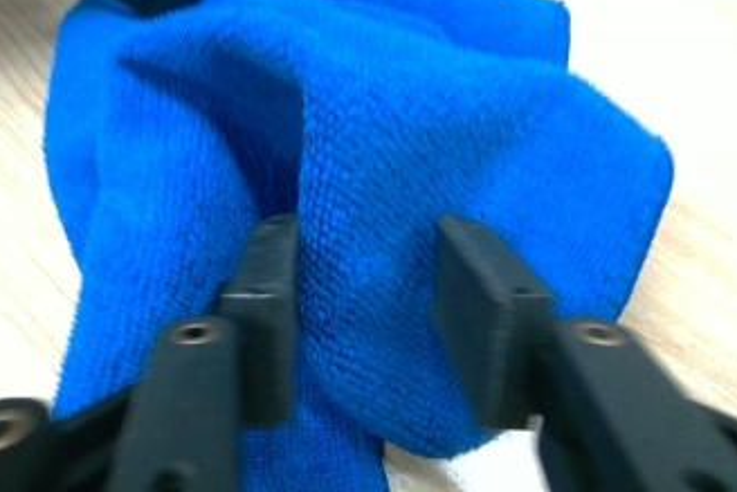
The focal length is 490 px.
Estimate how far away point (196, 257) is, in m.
0.094
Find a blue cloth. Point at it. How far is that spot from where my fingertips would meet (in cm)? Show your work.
Where the fingertips would meet: at (365, 259), depth: about 11.2 cm
Blue cloth: at (356, 95), depth: about 9.6 cm
Forward = object depth - fingertip depth = 9.6 - 11.2 = -1.6 cm
Right of the fingertips: about -0.3 cm
Down from the fingertips: about -3.3 cm
Straight-line distance = sqrt(forward^2 + right^2 + down^2) = sqrt((-1.6)^2 + (-0.3)^2 + (-3.3)^2) = 3.7 cm
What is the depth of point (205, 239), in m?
0.097
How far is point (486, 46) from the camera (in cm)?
16.6
